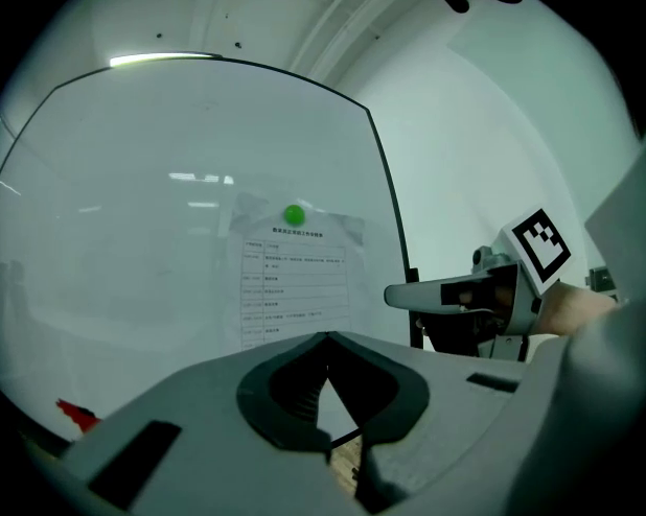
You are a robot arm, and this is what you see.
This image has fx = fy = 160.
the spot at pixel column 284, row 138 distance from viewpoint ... 24.8 centimetres.
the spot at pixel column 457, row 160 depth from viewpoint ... 44.2 centimetres.
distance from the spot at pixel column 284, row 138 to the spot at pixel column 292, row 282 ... 26.2 centimetres.
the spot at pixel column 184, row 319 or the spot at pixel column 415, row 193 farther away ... The spot at pixel column 415, row 193.
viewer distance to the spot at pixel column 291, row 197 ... 23.4 centimetres.
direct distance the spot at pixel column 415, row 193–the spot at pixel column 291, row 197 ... 42.8 centimetres.
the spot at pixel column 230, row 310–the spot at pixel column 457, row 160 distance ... 82.0 centimetres.
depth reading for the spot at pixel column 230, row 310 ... 16.8 centimetres.
